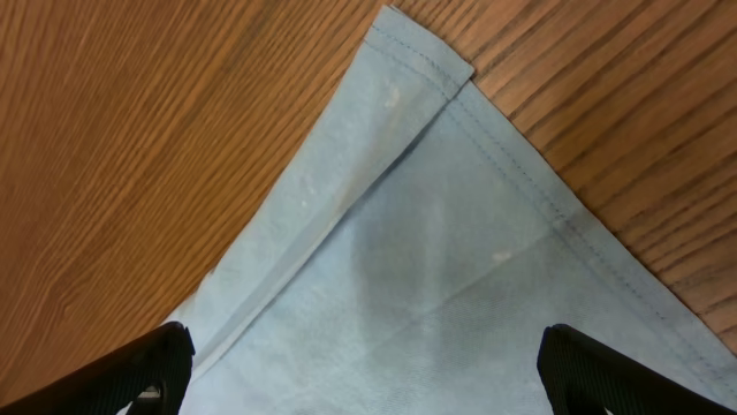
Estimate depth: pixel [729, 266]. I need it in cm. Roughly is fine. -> 13 cm, roughly.
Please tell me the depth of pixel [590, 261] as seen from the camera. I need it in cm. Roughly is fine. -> About 14 cm.
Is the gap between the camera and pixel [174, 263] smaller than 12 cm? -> no
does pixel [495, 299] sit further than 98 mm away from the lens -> yes
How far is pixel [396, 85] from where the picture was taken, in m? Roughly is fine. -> Approximately 0.15 m.
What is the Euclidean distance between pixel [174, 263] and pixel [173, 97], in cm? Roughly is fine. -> 10 cm or so.
